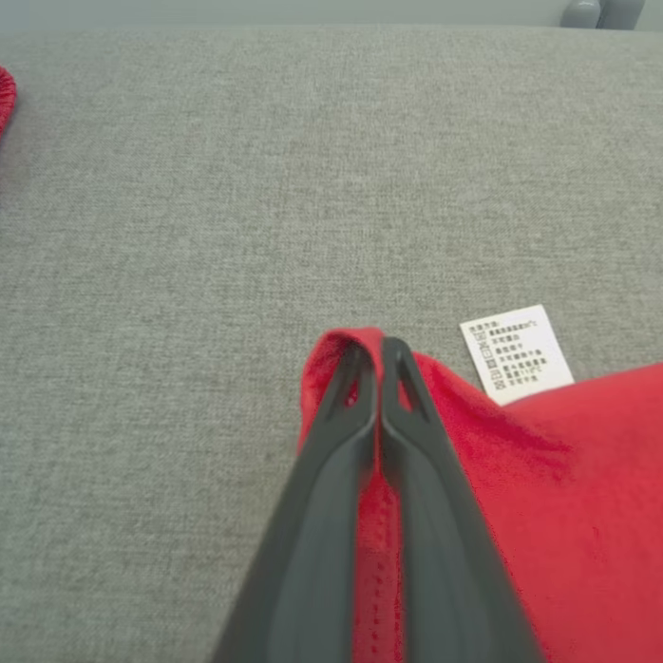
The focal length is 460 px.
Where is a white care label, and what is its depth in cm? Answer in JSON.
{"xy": [517, 354], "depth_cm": 12.9}
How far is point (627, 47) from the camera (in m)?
0.213
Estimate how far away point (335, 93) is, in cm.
19.1
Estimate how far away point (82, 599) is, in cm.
10.2
